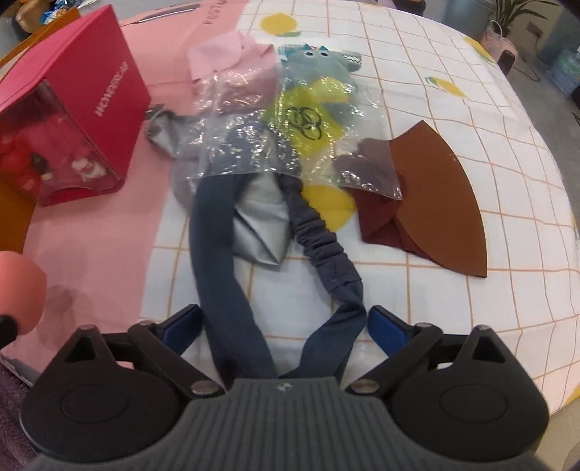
- Roughly how far is pixel (105, 91) from pixel (479, 70) in the actual scene?
- 42.0 cm.
- Roughly how far is pixel (295, 250) from pixel (487, 368) in the actual scene?
- 12.6 cm.
- Roughly how far is pixel (371, 165) from pixel (170, 204) in the actual scene?
- 14.2 cm.
- What's the distance from my viewpoint to pixel (76, 121)?
- 11.7 cm.
